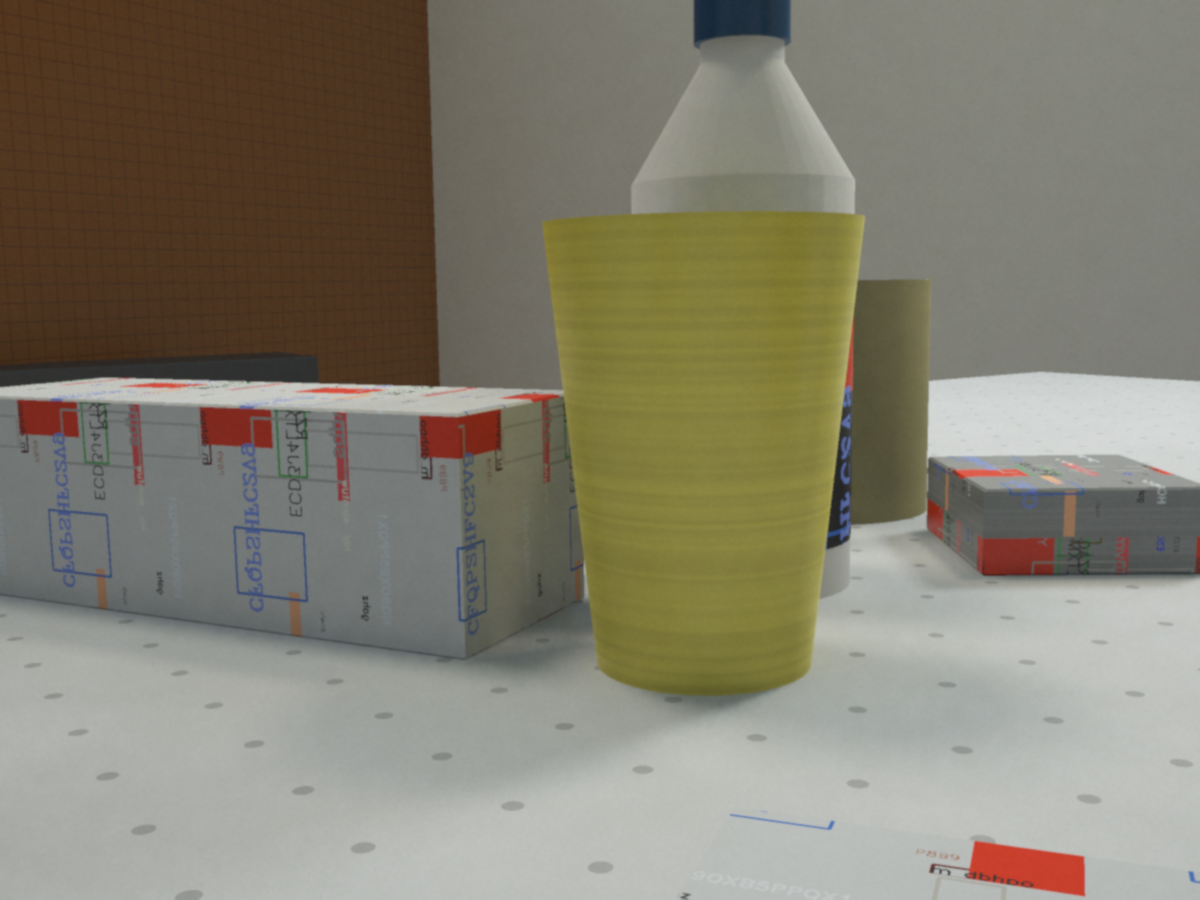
Query: Of the two, the cup at (704,434) and the box at (294,507), which is closest to the camera?
Result: cup
Query: Does the surface at (399,519) lie farther from the camera than the surface at (979,221)? (yes/no)
Result: No
Query: If you measured from the camera, would the surface at (1081,566) or the surface at (943,446) be closer?
Result: surface at (1081,566)
Query: Tell me the distance between the surface at (218,389) and the cup at (704,434). (in inches) Digits only.
Result: 7.5
Query: At what distance from the camera does the surface at (225,714) appear (inches)? Digits only.
Result: 11.1
Query: Please determine how far apart the box at (294,507) and the surface at (943,446) are. (in inches) Digits only.
Result: 18.5
